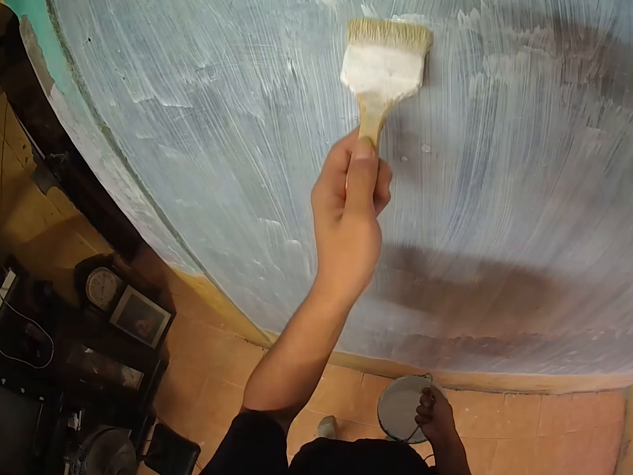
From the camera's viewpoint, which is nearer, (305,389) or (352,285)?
(352,285)

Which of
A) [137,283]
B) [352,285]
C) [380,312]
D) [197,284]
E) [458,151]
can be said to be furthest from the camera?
[137,283]

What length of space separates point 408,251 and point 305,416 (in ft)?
4.158

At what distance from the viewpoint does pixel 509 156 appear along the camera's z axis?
0.264m

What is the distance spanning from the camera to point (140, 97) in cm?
34.8

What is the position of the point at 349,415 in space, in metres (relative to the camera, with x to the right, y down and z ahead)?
(0.184, 0.986, 1.315)

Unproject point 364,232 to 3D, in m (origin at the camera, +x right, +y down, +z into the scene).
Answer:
(0.035, -0.004, 0.202)

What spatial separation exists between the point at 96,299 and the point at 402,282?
1788mm

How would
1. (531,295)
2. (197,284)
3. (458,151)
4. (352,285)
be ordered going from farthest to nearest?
(197,284) → (531,295) → (458,151) → (352,285)

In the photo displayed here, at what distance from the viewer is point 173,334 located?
173.7cm

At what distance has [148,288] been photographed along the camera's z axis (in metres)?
1.719

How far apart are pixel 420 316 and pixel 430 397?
0.239 meters

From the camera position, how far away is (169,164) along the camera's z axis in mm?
477

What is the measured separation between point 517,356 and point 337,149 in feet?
3.389

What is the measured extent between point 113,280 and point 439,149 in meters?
1.881

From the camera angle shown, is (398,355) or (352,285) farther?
(398,355)

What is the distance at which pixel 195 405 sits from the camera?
1.387m

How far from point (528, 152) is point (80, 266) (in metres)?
1.953

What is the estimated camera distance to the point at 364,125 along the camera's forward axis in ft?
0.708

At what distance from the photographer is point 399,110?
27.6 centimetres

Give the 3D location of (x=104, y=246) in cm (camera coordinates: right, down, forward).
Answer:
(-130.2, 4.9, 136.0)

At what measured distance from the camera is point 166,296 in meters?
1.823

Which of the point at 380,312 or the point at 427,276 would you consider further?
the point at 380,312
